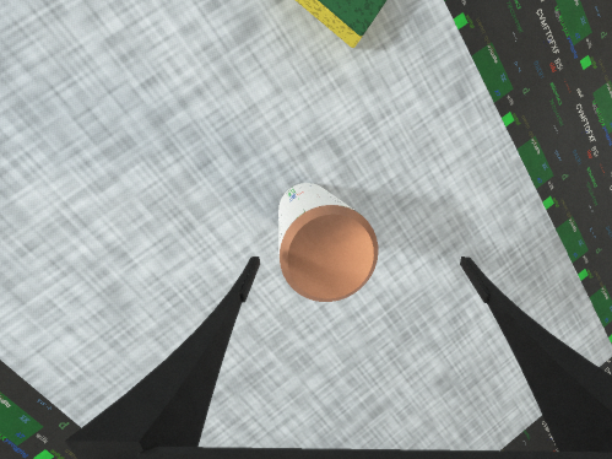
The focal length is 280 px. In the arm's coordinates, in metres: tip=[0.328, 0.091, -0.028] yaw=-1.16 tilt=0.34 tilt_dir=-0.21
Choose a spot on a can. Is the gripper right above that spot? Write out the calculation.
Can: pixel (324, 244)
Spot straight below the gripper: (349, 246)
Error right in the image ≈ -0.014 m
Error up in the image ≈ 0.002 m
Image right, in the arm's axes = (cos(yaw), sin(yaw)) = (cos(-1.16), sin(-1.16)) = (0.399, -0.917)
Image up, in the arm's axes = (-sin(yaw), cos(yaw)) = (0.917, 0.399)
Move = error right × image right + error up × image up = -0.014 × (0.399, -0.917) + 0.002 × (0.917, 0.399) = (-0.004, 0.014) m
Goal = tip + move = (0.328, 0.091) + (-0.004, 0.014) = (0.324, 0.105) m
Length of the move = √((-0.004)² + 0.014²) = 0.015 m
Lined up (within 0.02 m)? 0.015 < 0.02, so yes
